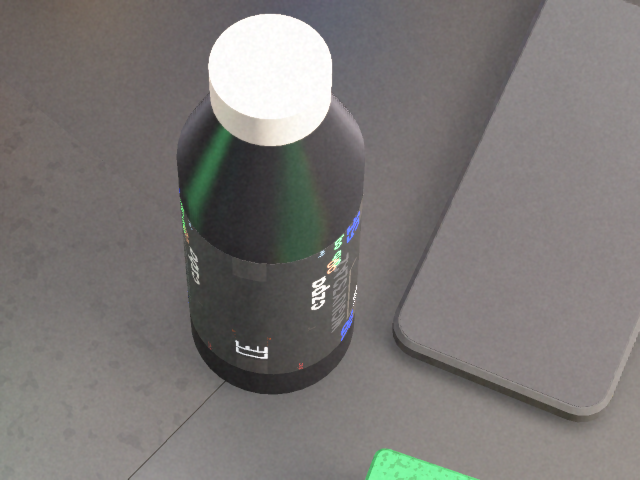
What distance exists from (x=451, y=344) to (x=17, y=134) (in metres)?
0.153

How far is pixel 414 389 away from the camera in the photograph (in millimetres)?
655

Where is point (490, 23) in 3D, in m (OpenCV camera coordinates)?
(0.055, -0.070, 0.714)

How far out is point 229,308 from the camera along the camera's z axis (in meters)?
0.606

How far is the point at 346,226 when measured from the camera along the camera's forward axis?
57.9 centimetres

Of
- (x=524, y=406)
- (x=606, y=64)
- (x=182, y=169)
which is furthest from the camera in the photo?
(x=606, y=64)

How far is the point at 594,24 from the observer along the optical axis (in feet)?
2.313

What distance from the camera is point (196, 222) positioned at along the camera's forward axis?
0.576m

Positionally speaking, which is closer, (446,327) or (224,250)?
(224,250)

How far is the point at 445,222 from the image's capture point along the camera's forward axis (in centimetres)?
67.1

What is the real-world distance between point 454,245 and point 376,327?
34 mm

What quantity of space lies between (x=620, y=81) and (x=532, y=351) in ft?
0.324

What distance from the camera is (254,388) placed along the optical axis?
0.649m

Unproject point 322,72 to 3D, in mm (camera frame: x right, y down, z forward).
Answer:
(1, -41, 535)

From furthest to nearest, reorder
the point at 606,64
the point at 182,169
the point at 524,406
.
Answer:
the point at 606,64
the point at 524,406
the point at 182,169

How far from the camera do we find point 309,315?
23.98 inches

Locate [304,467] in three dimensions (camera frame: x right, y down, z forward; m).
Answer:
(-0.005, 0.066, 0.643)

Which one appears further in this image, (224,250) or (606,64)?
(606,64)

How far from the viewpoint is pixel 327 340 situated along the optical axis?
24.88 inches

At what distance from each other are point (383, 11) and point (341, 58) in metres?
0.023

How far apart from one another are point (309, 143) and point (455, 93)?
16.2 cm
